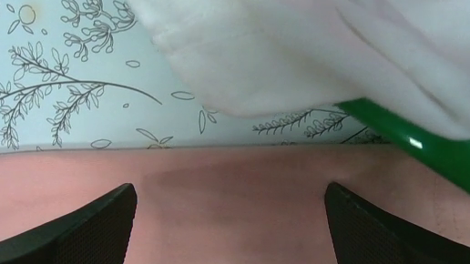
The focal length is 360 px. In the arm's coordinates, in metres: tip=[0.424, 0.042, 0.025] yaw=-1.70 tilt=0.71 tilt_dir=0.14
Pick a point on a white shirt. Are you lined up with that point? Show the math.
White shirt: at (306, 15)
Going straight down, the gripper lands at: (237, 183)
Offset right in the picture ≈ 0.032 m
Offset up in the picture ≈ 0.059 m
Picture right, in the arm's axes = (cos(yaw), sin(yaw)) = (cos(-1.70), sin(-1.70)) = (-0.129, -0.992)
Picture up, in the arm's axes = (-sin(yaw), cos(yaw)) = (0.992, -0.129)
Move = offset right · picture right + offset up · picture up = 0.032 · (-0.129, -0.992) + 0.059 · (0.992, -0.129) = (0.054, -0.039) m
Target = tip + move = (0.424, 0.042) + (0.054, -0.039) = (0.478, 0.003) m
Length of the move = √(0.054² + (-0.039)²) = 0.067 m
Lined up (within 0.02 m)? 0.067 ≥ 0.02, so no
